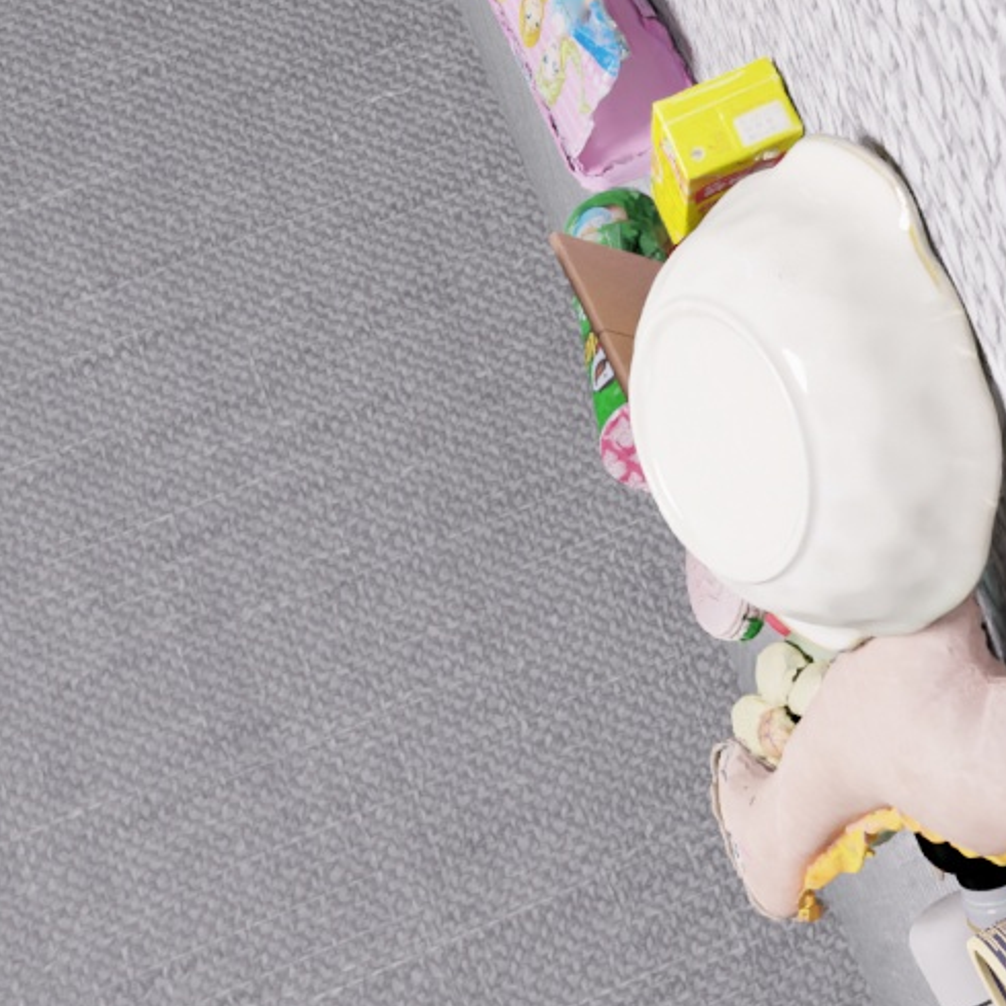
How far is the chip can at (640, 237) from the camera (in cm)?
112.7
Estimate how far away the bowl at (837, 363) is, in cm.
71.9
